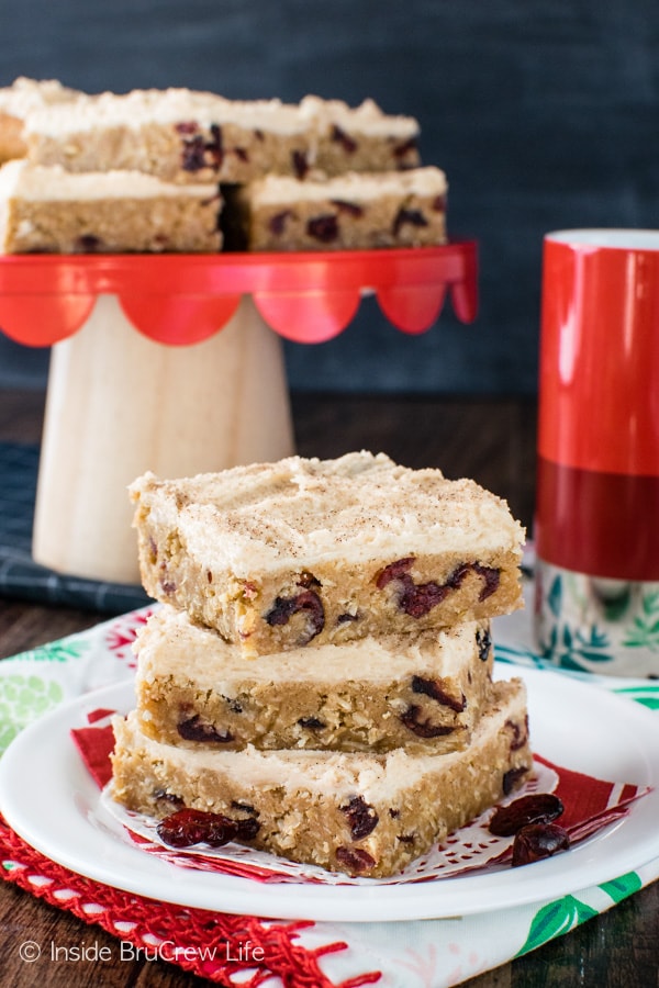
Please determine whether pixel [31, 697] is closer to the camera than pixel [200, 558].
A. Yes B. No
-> B
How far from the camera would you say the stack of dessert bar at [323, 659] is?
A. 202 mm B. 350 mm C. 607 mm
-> B
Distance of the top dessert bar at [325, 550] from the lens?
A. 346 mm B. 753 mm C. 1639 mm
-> A
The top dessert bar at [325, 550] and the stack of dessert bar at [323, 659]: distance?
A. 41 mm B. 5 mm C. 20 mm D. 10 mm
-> C
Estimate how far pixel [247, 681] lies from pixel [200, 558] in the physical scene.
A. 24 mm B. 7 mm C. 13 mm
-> A
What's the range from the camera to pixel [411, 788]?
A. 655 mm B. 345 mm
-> B
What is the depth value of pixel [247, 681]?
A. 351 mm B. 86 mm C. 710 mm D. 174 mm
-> A
